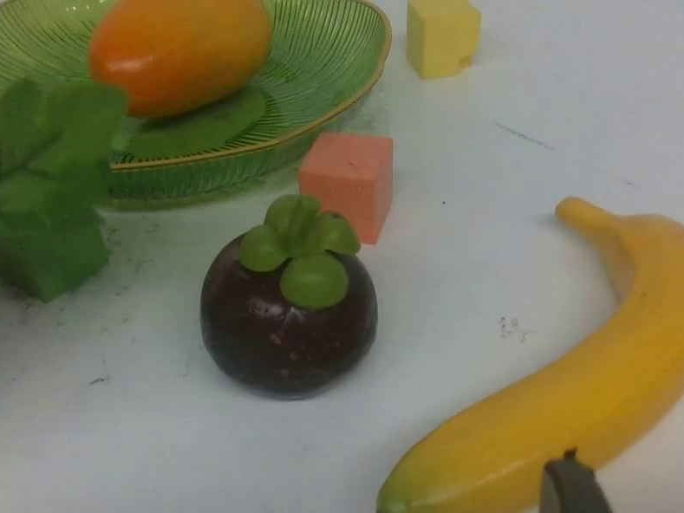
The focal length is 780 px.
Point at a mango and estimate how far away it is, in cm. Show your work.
Pixel: (179, 53)
Edge pixels: (89, 59), (267, 59)
Apparent size = 267 − 89 = 178 px
True size ≈ 10.3 cm
Distance = focal length × true size ÷ apparent size = 780 × 10.3 ÷ 178 = 45.1 cm
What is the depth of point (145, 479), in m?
0.27
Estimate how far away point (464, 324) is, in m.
0.32
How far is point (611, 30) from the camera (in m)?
0.52
